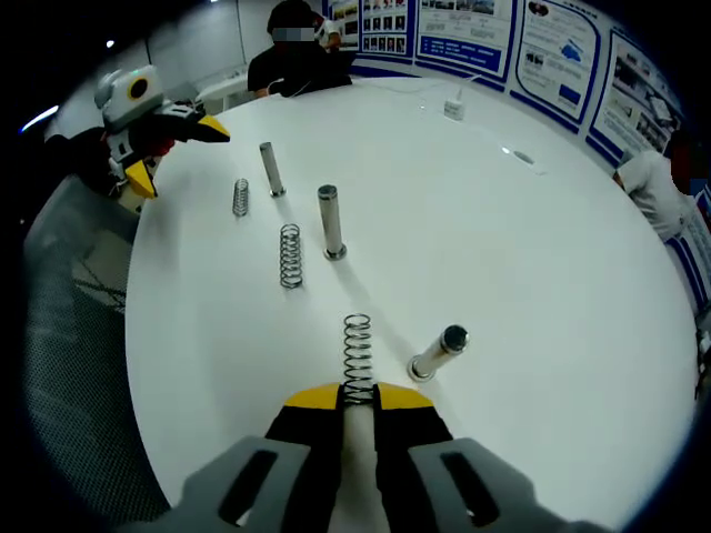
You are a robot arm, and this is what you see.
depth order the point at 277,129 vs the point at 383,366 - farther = The point at 277,129
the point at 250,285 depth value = 16.0 cm
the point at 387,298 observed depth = 15.4 cm
